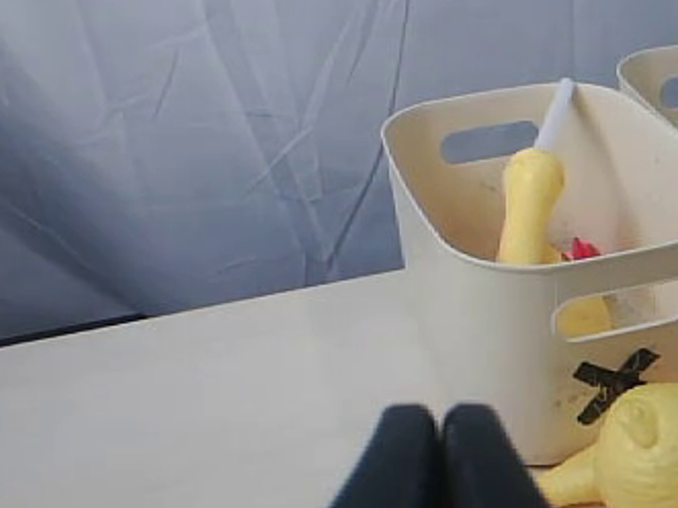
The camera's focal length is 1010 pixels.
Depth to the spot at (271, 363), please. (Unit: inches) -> ~27.8 in
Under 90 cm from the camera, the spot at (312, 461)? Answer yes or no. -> yes
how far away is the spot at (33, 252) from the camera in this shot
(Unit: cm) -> ~102.0 cm
